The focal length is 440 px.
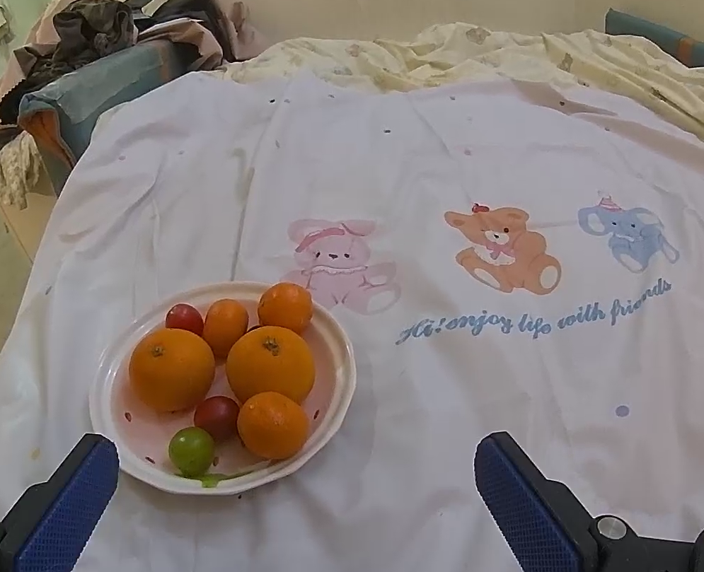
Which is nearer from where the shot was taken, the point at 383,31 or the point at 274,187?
the point at 274,187

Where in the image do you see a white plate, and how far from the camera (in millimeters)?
(339, 402), 284 millimeters

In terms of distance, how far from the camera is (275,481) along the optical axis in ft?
0.821

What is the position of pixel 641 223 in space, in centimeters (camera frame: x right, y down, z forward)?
(33.6, -7.7, 42.0)

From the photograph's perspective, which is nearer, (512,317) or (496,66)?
(512,317)

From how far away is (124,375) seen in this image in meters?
0.304

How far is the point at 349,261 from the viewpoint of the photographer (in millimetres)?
412

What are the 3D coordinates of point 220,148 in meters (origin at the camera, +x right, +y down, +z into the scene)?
(-0.197, -0.216, 0.629)

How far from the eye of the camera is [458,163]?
0.538m

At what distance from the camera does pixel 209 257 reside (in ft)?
1.396

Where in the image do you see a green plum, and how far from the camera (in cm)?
(191, 450), 24.4 cm

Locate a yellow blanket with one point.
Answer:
(702, 83)

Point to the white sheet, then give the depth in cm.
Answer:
(455,479), 24.2 cm

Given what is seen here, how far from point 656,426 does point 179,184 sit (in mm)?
588

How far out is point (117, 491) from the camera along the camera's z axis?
234 mm

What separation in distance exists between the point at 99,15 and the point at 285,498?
948 mm

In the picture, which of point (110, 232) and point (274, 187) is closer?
point (110, 232)

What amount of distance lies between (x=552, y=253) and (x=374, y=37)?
137.9 cm

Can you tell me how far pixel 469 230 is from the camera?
1.421 feet

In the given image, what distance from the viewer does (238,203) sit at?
1.613 ft

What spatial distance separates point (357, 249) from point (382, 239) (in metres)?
0.030
